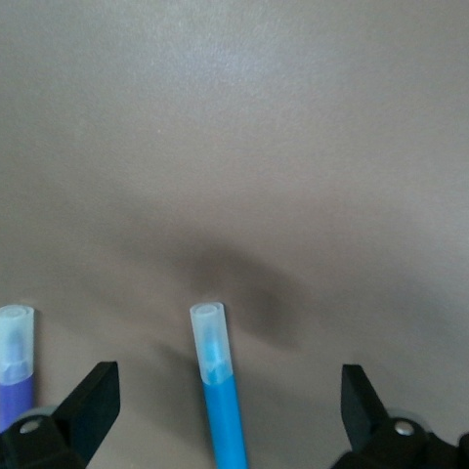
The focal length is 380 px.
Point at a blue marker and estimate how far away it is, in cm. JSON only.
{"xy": [217, 384], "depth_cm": 17.6}
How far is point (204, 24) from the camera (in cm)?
15.3
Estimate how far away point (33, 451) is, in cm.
9.6
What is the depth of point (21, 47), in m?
0.160
